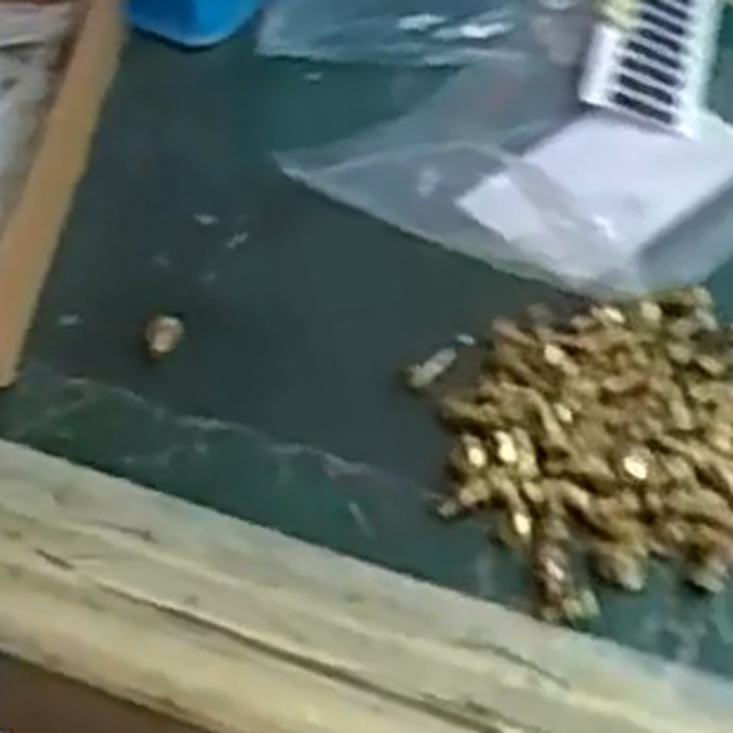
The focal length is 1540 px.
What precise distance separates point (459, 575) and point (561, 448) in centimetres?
5.4

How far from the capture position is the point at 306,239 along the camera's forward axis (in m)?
0.582

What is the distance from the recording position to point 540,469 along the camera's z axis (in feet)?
1.633

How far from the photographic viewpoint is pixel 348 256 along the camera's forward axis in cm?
57.4

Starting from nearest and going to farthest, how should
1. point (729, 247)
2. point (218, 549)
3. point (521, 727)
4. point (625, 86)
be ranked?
point (521, 727)
point (218, 549)
point (729, 247)
point (625, 86)

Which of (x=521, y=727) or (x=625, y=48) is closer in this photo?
(x=521, y=727)

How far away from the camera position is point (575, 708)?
1.488ft

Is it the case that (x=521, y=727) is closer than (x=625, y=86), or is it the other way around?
(x=521, y=727)

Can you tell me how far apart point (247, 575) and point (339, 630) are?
3.6 cm

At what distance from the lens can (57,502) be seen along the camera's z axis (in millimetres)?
507

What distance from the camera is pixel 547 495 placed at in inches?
19.43

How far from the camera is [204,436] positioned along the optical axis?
521 mm

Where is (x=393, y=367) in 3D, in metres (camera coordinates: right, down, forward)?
(0.009, 0.001, 0.538)

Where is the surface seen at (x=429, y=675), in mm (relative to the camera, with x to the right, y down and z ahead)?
(19, 92, 460)

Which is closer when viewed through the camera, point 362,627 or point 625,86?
point 362,627

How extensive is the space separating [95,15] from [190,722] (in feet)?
0.999

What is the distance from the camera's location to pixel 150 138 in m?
0.628

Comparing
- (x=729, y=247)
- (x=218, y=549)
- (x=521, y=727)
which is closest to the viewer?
(x=521, y=727)

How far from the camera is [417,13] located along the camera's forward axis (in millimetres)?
673

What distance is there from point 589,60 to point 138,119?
0.183 meters

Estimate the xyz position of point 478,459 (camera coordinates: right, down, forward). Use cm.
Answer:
(3.6, 3.0, 50.1)

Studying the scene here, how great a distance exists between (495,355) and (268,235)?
10.7cm

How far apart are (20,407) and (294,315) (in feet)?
0.342
